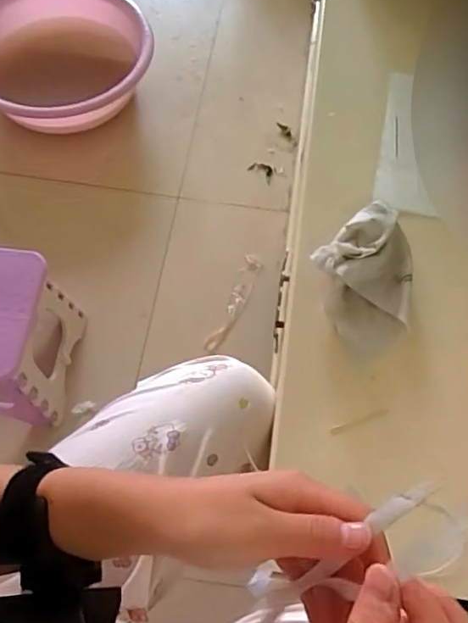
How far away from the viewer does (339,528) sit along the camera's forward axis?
10.59 inches

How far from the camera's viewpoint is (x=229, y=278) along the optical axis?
3.126ft

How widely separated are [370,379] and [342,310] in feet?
0.261

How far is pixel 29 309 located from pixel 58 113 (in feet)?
1.373

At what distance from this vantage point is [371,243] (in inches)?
23.27

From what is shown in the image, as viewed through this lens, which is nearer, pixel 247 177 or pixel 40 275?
pixel 40 275

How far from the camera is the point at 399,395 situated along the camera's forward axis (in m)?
0.562

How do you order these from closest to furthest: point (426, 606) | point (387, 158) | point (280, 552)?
point (426, 606), point (280, 552), point (387, 158)

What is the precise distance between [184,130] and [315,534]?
0.907m

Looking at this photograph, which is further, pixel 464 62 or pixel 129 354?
pixel 129 354

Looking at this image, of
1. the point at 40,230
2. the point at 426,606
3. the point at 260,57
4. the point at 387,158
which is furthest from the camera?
the point at 260,57

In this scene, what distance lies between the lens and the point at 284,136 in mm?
1092

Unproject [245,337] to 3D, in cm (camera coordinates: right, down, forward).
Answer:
(1.9, 4.1, 91.4)

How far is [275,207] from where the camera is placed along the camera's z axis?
102.6cm

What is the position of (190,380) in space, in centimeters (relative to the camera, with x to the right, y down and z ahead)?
(-4.4, 6.9, 57.6)

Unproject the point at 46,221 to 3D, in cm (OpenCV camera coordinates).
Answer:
(-33.2, -16.0, 101.8)

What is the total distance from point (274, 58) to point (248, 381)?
2.747 feet

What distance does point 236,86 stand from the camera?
1.153m

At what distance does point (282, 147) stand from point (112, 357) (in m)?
0.509

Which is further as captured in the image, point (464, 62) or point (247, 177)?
point (247, 177)

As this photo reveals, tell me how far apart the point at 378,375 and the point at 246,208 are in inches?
20.98

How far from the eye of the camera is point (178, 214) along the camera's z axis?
3.297 feet

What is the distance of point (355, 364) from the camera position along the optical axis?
57.4 cm
